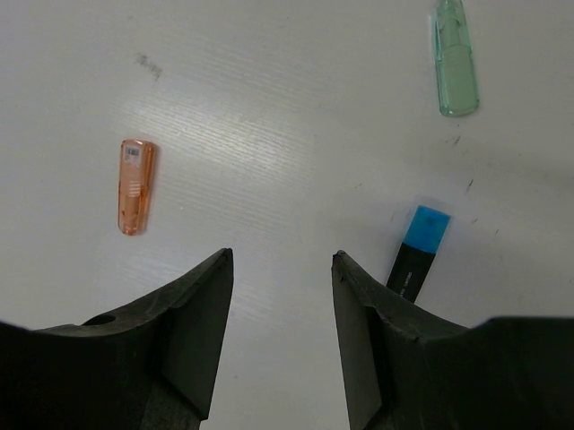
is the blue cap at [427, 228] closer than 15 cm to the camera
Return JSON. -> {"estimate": false}
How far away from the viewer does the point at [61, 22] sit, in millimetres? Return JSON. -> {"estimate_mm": 303}
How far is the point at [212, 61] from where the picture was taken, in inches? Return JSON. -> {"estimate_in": 11.5}
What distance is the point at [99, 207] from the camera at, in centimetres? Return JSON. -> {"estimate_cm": 32.3}
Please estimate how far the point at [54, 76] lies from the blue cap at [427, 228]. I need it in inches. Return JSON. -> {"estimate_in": 13.7}
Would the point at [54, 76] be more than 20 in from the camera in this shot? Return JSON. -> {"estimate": false}
